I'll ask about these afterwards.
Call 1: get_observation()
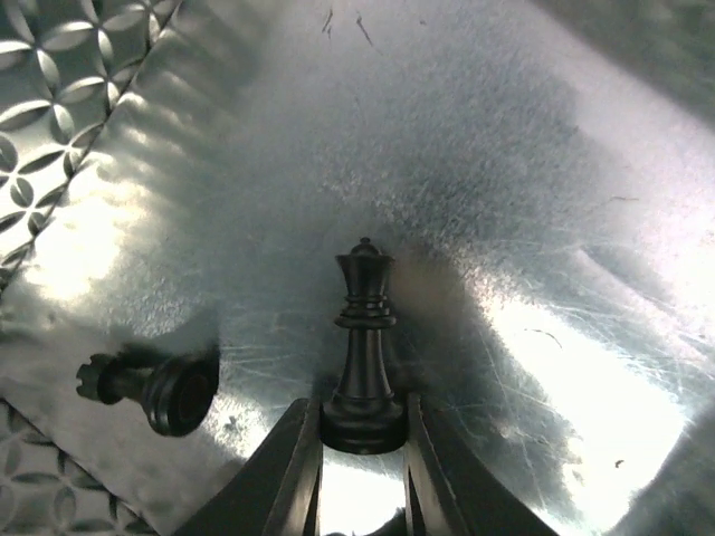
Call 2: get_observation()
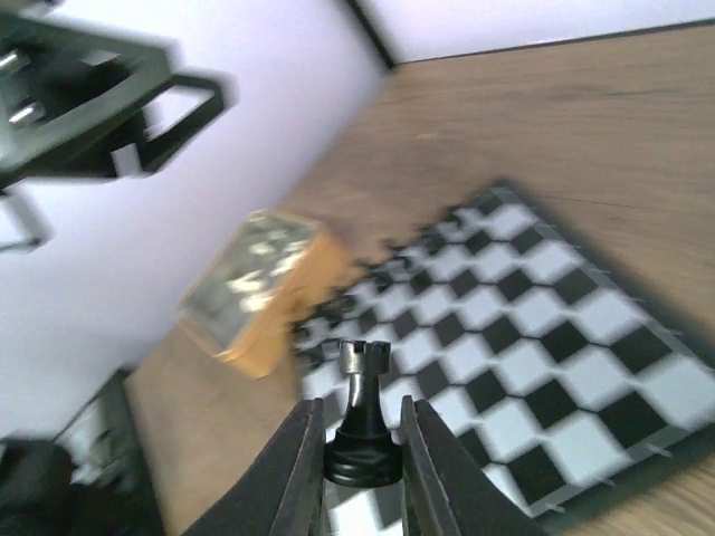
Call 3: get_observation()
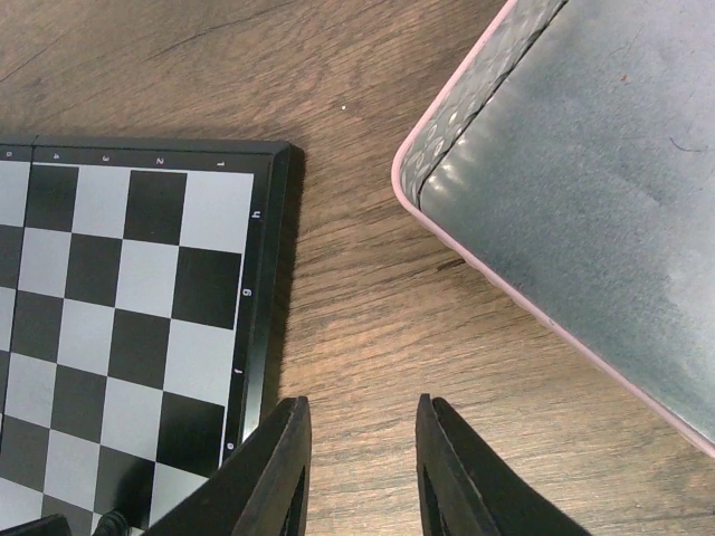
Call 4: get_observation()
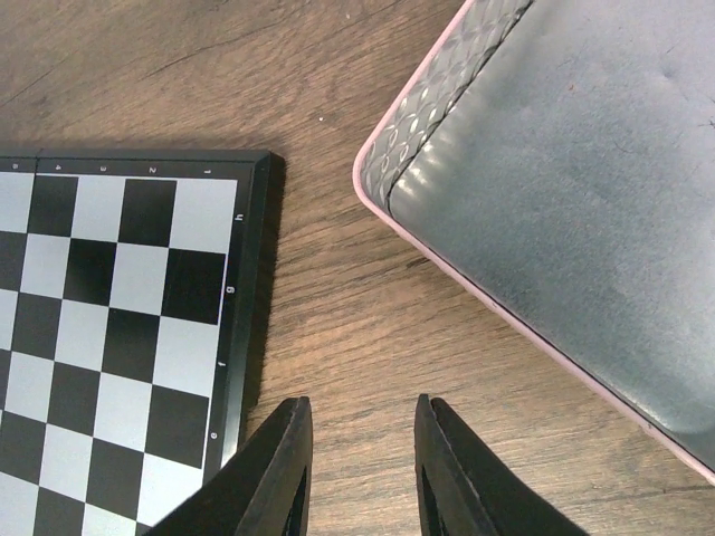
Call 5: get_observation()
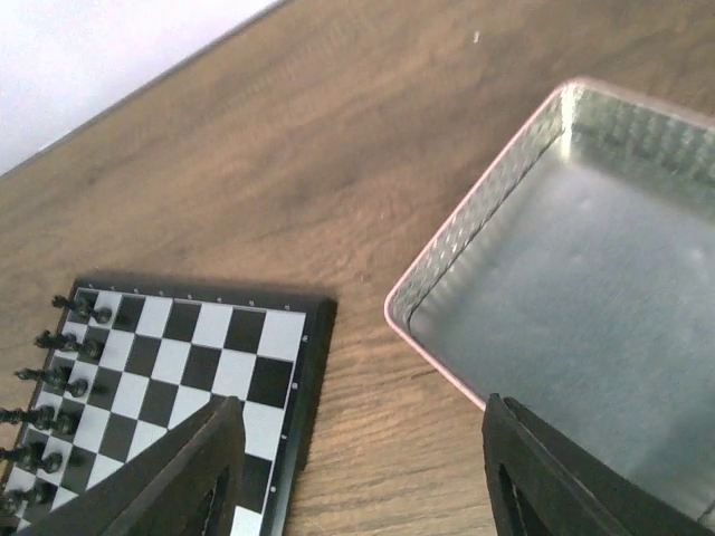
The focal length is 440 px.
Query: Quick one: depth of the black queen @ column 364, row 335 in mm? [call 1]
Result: 92 mm
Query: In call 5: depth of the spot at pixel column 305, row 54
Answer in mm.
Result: 410 mm
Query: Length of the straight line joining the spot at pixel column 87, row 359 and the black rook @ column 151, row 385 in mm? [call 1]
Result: 33 mm
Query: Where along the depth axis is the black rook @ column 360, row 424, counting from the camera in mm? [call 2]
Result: 92 mm
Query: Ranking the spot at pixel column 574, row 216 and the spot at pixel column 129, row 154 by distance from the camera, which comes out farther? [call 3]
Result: the spot at pixel column 129, row 154
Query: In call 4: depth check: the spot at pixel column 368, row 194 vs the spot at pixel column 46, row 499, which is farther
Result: the spot at pixel column 46, row 499
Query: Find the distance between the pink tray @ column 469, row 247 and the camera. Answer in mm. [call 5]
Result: 282 mm
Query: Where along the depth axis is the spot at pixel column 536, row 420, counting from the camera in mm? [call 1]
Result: 96 mm
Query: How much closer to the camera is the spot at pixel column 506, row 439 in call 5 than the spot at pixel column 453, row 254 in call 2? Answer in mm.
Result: 320 mm
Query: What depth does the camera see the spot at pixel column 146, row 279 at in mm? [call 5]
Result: 401 mm
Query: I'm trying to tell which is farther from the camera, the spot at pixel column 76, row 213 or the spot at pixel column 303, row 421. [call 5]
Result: the spot at pixel column 76, row 213
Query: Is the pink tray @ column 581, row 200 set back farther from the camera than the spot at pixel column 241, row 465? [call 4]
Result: yes
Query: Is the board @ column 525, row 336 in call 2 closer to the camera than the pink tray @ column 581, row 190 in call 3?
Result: no
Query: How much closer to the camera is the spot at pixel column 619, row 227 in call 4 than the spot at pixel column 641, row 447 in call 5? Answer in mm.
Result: 58 mm
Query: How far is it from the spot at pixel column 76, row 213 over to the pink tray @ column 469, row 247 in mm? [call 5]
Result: 440 mm
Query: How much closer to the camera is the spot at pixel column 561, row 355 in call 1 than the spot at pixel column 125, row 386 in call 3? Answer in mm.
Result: 100 mm
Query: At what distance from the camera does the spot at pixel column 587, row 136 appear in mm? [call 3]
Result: 152 mm
